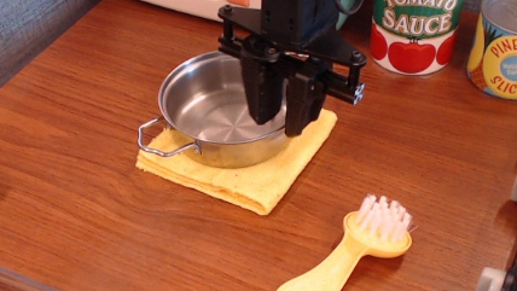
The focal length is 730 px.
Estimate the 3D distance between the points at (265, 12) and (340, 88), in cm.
6.2
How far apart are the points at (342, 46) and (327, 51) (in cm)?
1.0
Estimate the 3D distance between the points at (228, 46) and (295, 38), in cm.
6.0
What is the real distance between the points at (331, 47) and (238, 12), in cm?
6.8
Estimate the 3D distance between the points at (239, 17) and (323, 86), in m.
0.067
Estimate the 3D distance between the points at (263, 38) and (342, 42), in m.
0.047
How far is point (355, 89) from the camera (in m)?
0.425
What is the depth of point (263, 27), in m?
0.431
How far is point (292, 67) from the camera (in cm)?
44.2
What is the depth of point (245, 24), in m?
0.441
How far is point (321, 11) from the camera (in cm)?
42.9
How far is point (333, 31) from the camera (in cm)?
43.6
